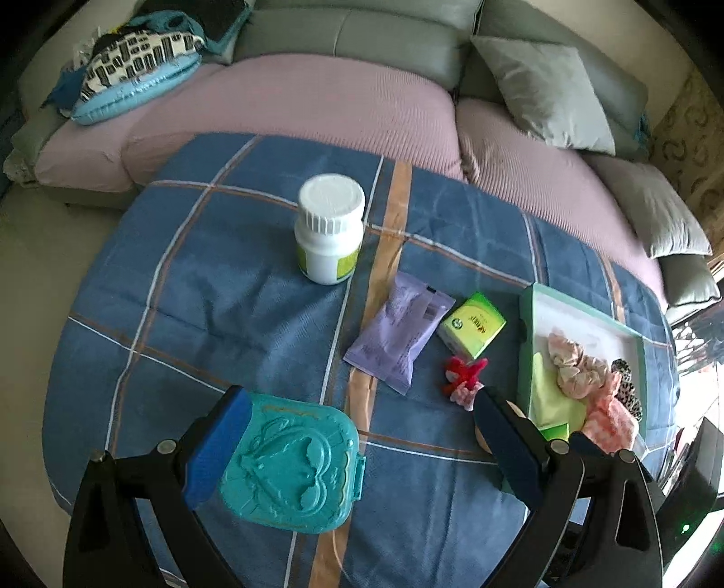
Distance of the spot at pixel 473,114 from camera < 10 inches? no
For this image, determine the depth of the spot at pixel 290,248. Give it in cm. approx. 27.3 centimetres
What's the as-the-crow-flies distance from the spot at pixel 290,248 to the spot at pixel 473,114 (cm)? approx. 67.0 centimetres
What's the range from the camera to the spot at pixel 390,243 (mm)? approx. 294 millimetres
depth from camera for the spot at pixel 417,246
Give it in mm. approx. 297 millimetres
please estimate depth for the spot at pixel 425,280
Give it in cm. approx. 28.4 centimetres
